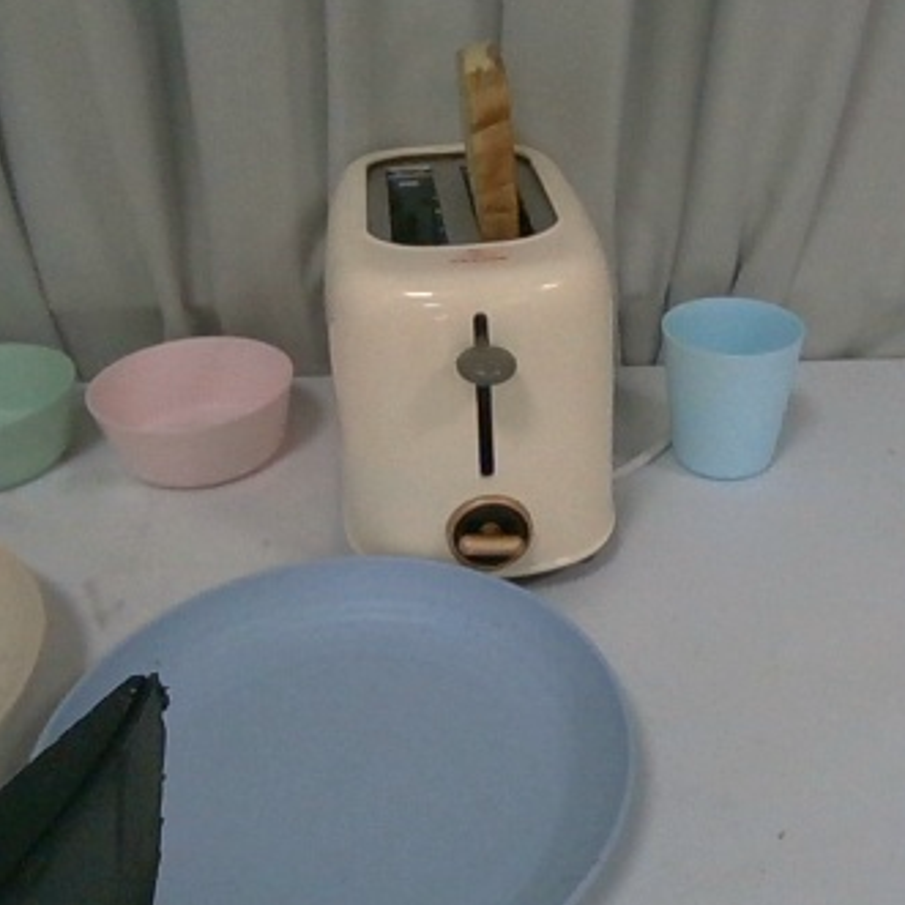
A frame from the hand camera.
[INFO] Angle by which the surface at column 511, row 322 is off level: 70 deg
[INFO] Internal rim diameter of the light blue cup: 83 mm
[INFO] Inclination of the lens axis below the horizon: 32 deg
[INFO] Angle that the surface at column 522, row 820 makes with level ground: 5 deg
